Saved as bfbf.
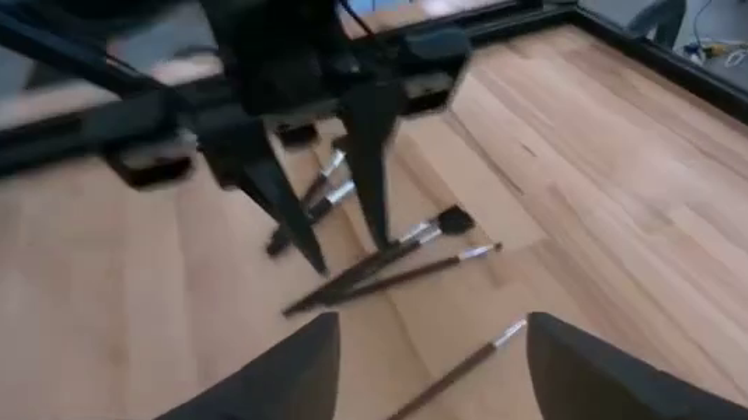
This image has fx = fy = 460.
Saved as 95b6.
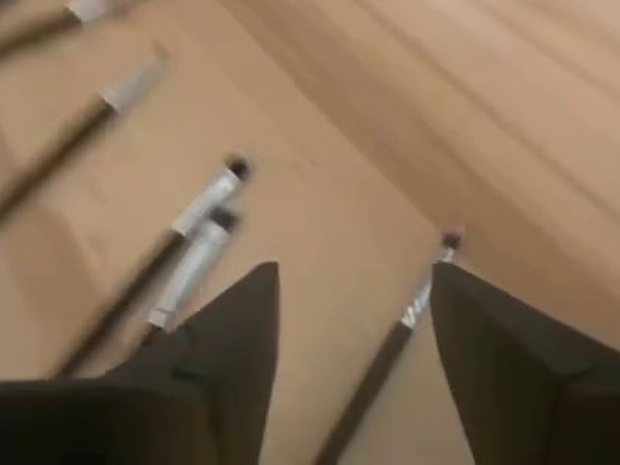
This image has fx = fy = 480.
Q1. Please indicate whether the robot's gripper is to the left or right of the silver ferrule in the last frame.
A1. Right

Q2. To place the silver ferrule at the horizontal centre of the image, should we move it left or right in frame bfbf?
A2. Left

